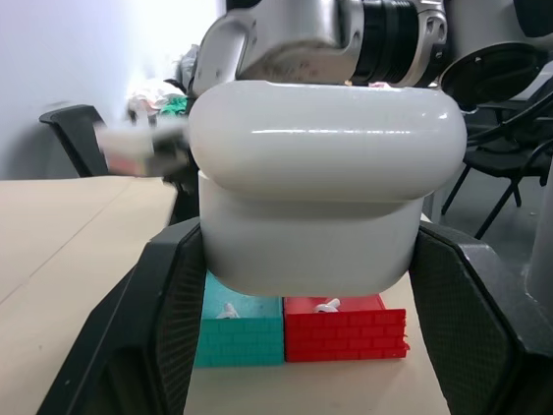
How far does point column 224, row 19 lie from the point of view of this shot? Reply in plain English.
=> 25.2 cm, roughly.
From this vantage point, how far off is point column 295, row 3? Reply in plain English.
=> About 23.0 cm from the camera.
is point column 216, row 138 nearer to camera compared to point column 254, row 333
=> yes
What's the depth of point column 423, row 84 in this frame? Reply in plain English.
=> I'd say 27.0 cm.
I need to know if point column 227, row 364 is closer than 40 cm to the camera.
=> yes
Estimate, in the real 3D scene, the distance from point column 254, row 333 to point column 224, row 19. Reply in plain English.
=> approx 20.6 cm
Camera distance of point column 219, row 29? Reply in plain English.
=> Depth: 24.9 cm.
